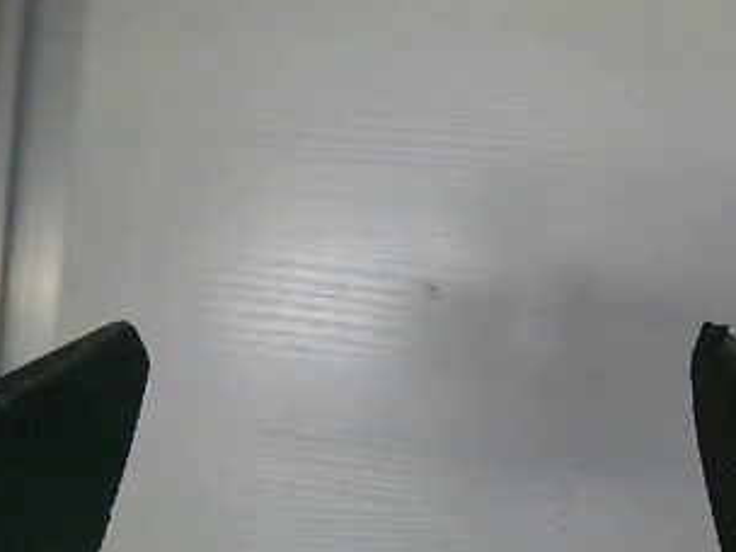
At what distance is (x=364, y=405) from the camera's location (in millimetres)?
390

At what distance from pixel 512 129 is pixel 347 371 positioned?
119 millimetres

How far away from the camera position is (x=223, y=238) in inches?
15.69

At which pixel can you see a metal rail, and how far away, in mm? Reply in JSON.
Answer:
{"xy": [42, 8], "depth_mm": 422}

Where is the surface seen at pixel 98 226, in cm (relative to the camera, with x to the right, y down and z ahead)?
(-11.2, -2.1, 40.6)

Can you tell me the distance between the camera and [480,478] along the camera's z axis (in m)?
0.383

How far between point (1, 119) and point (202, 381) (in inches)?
5.79

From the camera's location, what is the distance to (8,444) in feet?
0.354

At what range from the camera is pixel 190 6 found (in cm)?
40.1

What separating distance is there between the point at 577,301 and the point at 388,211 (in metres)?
0.085

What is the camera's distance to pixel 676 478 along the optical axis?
14.66 inches

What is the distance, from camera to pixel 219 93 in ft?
1.310

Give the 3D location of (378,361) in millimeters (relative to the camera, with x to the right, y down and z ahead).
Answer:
(5, 35, 389)

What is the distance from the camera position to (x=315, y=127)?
0.394 metres

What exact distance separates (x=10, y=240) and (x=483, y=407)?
21.4cm
